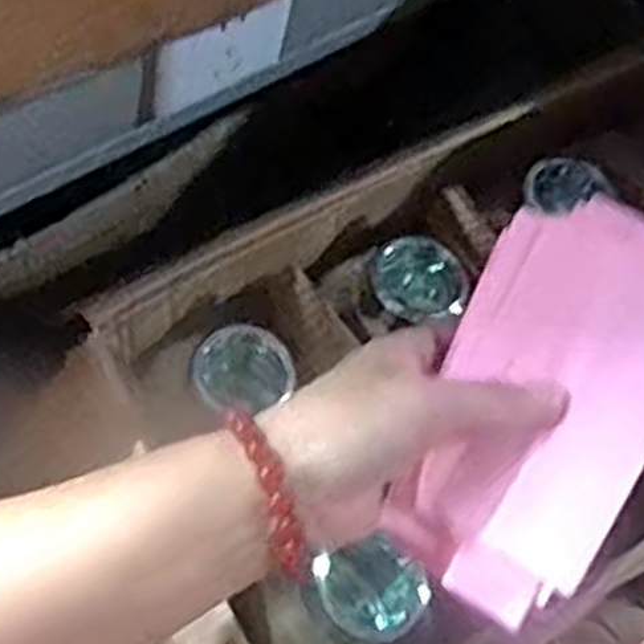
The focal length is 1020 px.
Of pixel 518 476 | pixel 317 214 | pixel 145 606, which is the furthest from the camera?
pixel 317 214

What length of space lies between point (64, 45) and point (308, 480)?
18.2 cm

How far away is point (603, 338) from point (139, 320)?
0.768 ft

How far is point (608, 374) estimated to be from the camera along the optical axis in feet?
1.354

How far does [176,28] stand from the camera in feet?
1.287

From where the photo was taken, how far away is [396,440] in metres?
0.393

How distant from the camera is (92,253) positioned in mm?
657

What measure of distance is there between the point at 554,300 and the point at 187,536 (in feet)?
0.557

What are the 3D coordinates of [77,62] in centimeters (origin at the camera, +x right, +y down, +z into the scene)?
(-9.3, -9.9, 37.4)

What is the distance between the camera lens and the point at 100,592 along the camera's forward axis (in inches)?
13.97

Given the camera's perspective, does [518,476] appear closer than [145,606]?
No

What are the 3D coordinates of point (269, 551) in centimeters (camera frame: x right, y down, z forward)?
(-2.1, 8.2, 39.1)

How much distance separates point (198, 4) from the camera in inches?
15.28

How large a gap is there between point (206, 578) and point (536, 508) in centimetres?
12.9

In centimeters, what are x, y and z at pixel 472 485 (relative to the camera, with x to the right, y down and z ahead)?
(5.6, 6.1, 42.2)

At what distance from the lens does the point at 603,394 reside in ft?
1.352

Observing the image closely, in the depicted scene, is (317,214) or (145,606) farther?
(317,214)

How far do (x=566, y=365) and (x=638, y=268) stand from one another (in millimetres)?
46

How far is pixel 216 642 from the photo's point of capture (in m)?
0.456

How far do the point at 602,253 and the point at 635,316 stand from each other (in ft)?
0.087

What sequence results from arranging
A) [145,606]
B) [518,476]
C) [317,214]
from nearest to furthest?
[145,606] → [518,476] → [317,214]

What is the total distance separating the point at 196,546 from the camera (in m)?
0.371
